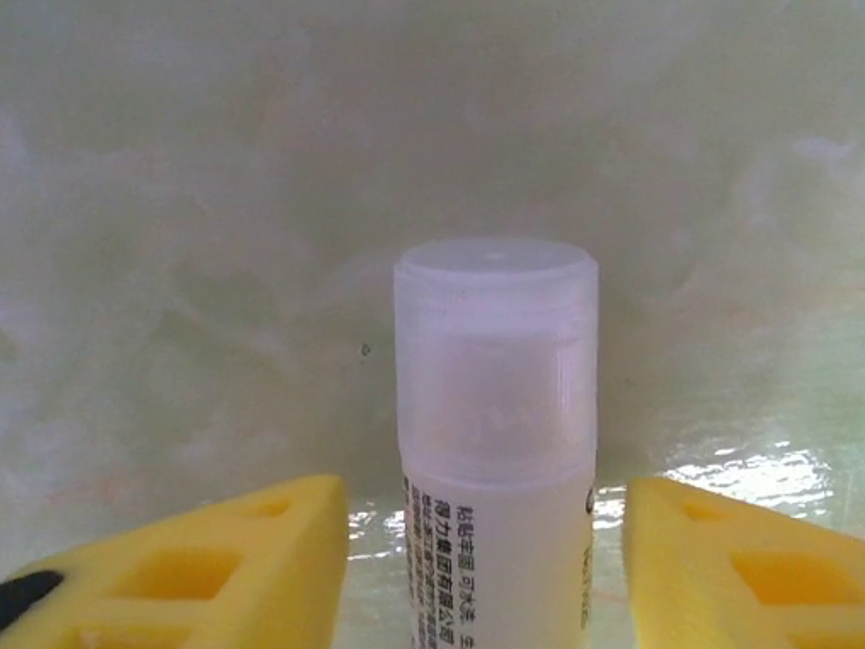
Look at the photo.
- the white glue stick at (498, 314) depth (from camera): 75 mm
- the white glue stick up/down offset (gripper frame): 31 mm up
